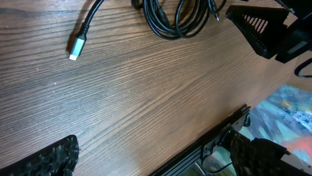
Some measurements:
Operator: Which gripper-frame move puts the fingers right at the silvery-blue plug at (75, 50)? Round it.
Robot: 0.09 metres left, 0.03 metres up, 0.10 metres forward
